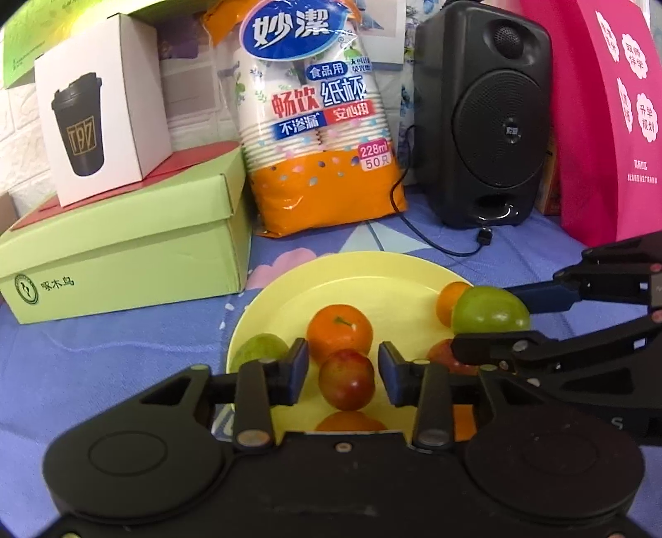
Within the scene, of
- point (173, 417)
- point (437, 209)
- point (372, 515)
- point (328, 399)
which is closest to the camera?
point (372, 515)

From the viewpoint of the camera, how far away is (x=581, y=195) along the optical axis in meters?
0.27

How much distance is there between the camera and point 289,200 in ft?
0.89

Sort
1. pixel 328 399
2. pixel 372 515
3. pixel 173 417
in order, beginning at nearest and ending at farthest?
pixel 372 515 → pixel 173 417 → pixel 328 399

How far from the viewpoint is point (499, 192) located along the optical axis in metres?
0.29

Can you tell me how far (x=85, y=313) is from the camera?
8.35 inches

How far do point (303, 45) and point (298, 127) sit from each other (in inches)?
3.07

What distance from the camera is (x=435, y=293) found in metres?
0.24

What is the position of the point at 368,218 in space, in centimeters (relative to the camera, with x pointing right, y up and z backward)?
(2.6, 5.6, -30.6)

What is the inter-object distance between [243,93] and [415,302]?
0.771 feet

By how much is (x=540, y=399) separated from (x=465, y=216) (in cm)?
26.4

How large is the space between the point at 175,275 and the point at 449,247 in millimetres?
247

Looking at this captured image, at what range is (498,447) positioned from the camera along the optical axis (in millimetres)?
52

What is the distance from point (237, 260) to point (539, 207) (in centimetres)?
36.3

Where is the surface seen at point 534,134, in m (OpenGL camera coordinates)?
(0.194, 0.142, -0.246)

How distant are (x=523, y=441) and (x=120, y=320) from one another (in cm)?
28.4

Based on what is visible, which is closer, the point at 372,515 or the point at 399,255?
the point at 372,515

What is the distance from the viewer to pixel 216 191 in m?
0.18

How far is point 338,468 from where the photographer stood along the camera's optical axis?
0.05 meters

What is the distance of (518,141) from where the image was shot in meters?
0.25

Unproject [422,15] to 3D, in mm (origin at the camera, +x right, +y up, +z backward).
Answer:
(97, 312, -266)

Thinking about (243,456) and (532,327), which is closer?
(243,456)

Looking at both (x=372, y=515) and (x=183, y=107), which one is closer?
(x=372, y=515)
